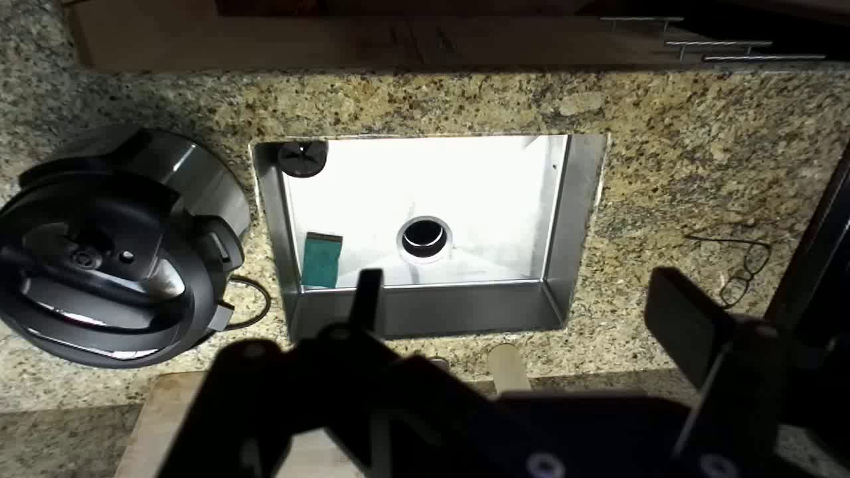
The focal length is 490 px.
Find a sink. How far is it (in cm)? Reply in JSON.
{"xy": [479, 308], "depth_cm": 97.9}
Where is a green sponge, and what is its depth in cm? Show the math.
Position in the image: (323, 260)
Edges: (302, 259), (338, 264)
Size in pixels = sqrt((338 - 302)**2 + (264 - 259)**2) = 36 px
Real size ~ 6.6 cm
Distance from the camera = focal length * real size / size in pixels = 490 * 6.6 / 36 = 89.8 cm
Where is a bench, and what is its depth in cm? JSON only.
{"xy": [697, 166], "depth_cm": 75.5}
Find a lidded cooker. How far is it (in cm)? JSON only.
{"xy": [99, 265], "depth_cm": 44.0}
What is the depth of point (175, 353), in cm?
52.7
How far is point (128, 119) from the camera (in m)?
0.594
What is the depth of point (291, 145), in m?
0.770
